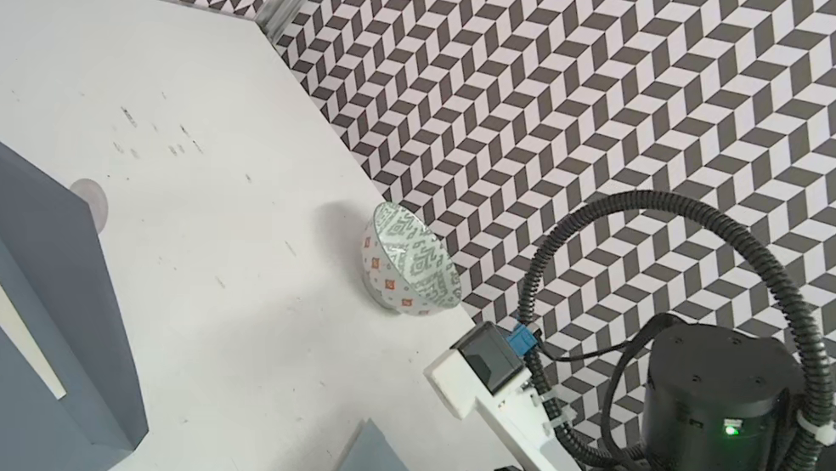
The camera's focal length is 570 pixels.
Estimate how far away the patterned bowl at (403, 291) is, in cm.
52.1
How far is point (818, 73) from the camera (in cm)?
55.7
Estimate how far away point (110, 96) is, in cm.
48.3
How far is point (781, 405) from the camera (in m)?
0.25
